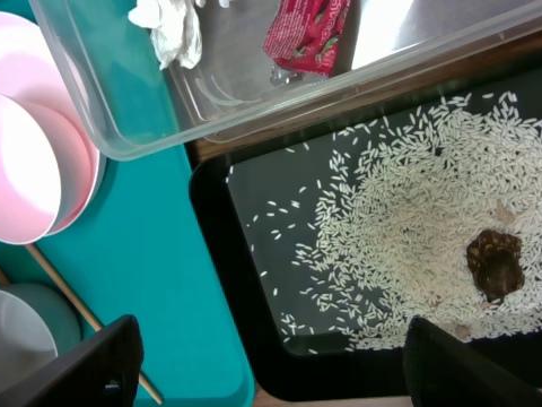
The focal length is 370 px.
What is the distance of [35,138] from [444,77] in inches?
13.00

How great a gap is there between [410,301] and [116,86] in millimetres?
237

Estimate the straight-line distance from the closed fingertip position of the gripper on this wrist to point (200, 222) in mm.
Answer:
174

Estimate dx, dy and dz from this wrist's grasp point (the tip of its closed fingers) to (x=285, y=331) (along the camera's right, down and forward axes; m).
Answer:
(0.012, 0.070, 0.205)

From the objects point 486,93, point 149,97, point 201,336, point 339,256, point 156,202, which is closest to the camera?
point 486,93

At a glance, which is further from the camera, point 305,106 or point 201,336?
point 201,336

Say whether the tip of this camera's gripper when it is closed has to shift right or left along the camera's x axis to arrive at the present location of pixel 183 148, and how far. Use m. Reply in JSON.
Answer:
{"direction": "left", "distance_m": 0.066}

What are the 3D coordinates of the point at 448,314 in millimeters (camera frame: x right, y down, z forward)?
(124, 78, 255)

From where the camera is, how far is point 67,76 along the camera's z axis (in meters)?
0.181

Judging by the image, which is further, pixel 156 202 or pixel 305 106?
pixel 156 202

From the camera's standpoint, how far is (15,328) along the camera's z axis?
1.231ft

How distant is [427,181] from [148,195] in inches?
8.51

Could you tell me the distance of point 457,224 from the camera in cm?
23.9

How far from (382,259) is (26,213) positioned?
31.6 centimetres

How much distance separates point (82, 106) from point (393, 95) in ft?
0.588

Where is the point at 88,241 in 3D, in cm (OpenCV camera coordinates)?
(-16.9, 3.5, 34.0)

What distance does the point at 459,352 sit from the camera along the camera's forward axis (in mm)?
72

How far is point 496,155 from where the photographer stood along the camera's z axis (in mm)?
223

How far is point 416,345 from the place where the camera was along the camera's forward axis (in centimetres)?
8.8

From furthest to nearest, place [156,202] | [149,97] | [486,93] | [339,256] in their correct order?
[156,202] > [339,256] > [149,97] > [486,93]

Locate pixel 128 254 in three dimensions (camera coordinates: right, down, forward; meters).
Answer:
(-0.129, 0.046, 0.330)

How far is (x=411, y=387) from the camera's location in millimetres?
91

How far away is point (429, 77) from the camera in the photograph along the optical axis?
22.2 centimetres

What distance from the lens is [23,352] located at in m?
0.375

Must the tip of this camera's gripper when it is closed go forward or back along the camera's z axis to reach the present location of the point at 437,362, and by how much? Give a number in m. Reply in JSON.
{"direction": "back", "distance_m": 0.018}

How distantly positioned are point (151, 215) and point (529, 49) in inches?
11.28

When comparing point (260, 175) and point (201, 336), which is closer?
point (260, 175)
